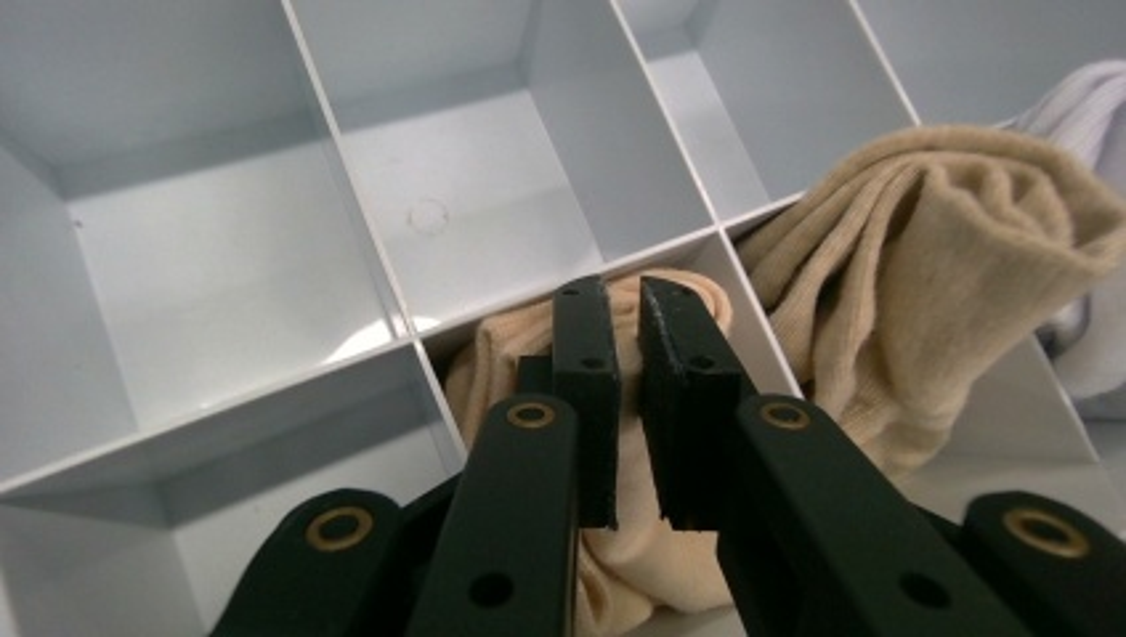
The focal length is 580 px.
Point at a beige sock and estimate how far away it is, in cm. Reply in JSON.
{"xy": [954, 232], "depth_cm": 9.6}
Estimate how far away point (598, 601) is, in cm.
10.5
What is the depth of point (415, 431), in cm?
14.2
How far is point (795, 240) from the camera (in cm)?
11.6
